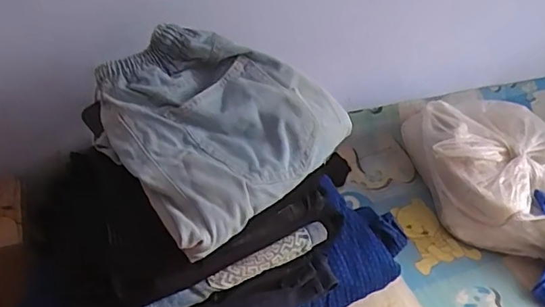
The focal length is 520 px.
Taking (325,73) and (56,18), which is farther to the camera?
(325,73)

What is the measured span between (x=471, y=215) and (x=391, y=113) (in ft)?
1.07

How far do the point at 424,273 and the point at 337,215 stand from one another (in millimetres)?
224

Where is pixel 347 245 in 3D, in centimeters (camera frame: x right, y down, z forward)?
(11.8, 14.3, 80.7)

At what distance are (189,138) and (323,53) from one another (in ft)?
1.92

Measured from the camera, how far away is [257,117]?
603mm

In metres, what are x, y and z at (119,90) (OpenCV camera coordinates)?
(-0.186, -0.077, 0.627)

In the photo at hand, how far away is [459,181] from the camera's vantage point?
934 millimetres

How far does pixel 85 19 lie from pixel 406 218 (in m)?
0.68

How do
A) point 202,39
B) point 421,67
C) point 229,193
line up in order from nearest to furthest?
point 229,193 → point 202,39 → point 421,67

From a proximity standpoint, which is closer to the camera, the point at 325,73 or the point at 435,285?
the point at 435,285

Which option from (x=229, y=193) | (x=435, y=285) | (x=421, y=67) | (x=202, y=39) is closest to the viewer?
(x=229, y=193)

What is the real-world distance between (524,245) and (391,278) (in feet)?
0.91

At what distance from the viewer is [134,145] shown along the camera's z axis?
573 mm

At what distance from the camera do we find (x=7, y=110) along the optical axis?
0.89 metres

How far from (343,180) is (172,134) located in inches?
23.46

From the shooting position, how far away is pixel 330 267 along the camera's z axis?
30.63 inches

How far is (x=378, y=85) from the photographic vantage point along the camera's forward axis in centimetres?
139.8

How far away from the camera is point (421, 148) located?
1050mm

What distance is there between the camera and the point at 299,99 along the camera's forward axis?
0.64 m

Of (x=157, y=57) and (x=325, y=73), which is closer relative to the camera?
(x=157, y=57)

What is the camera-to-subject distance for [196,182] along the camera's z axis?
1.797 ft

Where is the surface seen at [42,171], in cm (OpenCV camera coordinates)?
(-40.9, 3.2, 91.7)
